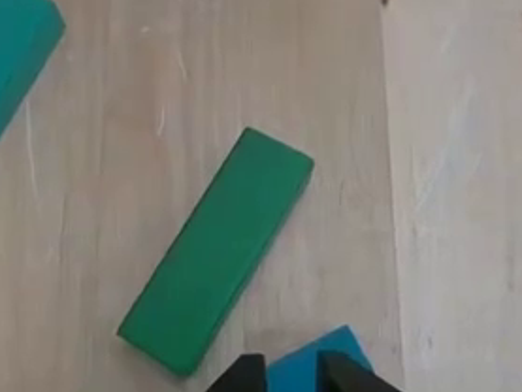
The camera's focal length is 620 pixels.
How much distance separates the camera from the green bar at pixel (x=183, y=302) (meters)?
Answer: about 0.176 m
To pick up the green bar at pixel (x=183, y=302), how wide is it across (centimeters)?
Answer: about 2.4 cm
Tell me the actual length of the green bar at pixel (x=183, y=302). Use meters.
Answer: about 0.073 m
